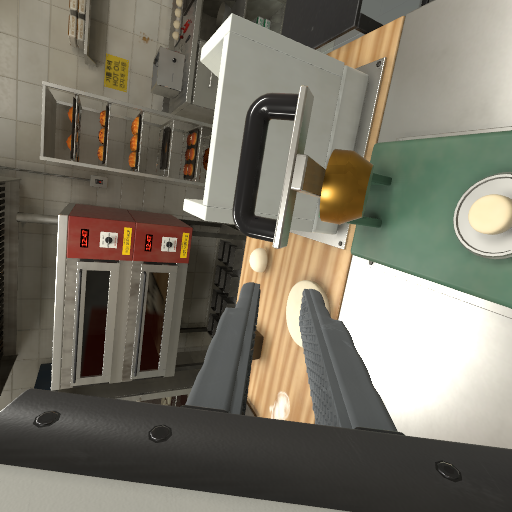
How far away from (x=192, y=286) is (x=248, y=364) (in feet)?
11.395

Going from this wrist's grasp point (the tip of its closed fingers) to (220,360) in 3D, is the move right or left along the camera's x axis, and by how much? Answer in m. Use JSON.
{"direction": "left", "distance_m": 0.028}

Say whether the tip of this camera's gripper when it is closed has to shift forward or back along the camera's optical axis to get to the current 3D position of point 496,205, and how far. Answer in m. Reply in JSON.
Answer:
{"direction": "forward", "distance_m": 0.179}

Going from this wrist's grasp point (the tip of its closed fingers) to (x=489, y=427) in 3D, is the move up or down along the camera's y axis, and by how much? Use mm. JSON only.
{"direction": "down", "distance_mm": 234}

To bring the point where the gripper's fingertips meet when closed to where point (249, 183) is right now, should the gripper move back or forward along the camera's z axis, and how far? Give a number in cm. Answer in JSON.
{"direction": "forward", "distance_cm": 6.1}

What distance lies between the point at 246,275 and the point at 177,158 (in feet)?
7.305

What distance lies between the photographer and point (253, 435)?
2.66 inches

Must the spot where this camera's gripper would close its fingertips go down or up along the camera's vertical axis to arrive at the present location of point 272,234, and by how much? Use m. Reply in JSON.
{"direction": "up", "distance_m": 0.048}

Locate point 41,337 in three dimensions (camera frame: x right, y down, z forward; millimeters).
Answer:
(-2005, 762, 2969)

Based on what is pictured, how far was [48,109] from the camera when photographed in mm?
2178

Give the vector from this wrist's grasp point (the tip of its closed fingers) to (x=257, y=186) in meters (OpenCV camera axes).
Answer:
(-0.014, -0.090, 0.067)

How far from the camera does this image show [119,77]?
2744mm

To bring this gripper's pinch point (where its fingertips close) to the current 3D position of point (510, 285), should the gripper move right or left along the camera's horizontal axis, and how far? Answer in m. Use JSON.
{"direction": "right", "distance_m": 0.298}

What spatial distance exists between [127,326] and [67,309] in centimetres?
43.4

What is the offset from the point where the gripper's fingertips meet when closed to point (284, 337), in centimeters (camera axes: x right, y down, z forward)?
(7.5, 22.9, 80.7)

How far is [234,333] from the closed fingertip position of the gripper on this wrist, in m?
0.076

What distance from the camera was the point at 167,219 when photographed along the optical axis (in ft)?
9.016

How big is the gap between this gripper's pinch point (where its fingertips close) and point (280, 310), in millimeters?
852

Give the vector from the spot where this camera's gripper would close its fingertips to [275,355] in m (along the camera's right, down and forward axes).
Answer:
(0.049, 0.299, 0.848)

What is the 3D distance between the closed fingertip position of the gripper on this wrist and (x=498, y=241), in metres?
0.350
